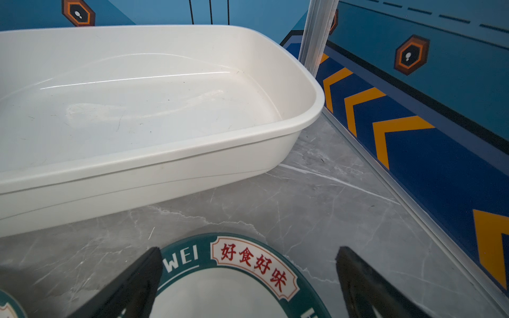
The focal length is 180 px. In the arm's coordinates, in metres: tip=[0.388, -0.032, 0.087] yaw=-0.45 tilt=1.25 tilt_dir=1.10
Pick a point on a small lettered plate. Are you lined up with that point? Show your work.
Small lettered plate: at (225, 276)
Where the gripper would land if lowered vertically: (243, 288)
Offset right in the image ~ -0.016 m
Offset up in the image ~ 0.008 m
Image right, in the arm's axes = (cos(yaw), sin(yaw)) = (cos(-0.45), sin(-0.45)) = (0.900, -0.435)
Image up, in the arm's axes = (-sin(yaw), cos(yaw)) = (0.435, 0.900)
Move = offset right * image right + offset up * image up = -0.016 * (0.900, -0.435) + 0.008 * (0.435, 0.900) = (-0.011, 0.014) m
Goal = tip + move = (0.388, -0.032) + (-0.011, 0.014) = (0.377, -0.018) m
Distance to move = sqrt((-0.011)**2 + 0.014**2) = 0.018 m
Lined up (within 0.02 m)? 0.018 < 0.02, so yes
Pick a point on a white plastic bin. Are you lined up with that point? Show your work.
White plastic bin: at (144, 115)
Where the gripper would land if lowered vertically: (243, 288)
Offset right in the image ~ -0.163 m
Offset up in the image ~ 0.219 m
Image right, in the arm's axes = (cos(yaw), sin(yaw)) = (cos(-0.45), sin(-0.45)) = (0.900, -0.435)
Image up, in the arm's axes = (-sin(yaw), cos(yaw)) = (0.435, 0.900)
Move = offset right * image right + offset up * image up = -0.163 * (0.900, -0.435) + 0.219 * (0.435, 0.900) = (-0.051, 0.268) m
Goal = tip + move = (0.388, -0.032) + (-0.051, 0.268) = (0.337, 0.236) m
Distance to move = sqrt((-0.051)**2 + 0.268**2) = 0.273 m
Lined up (within 0.02 m)? 0.273 >= 0.02, so no
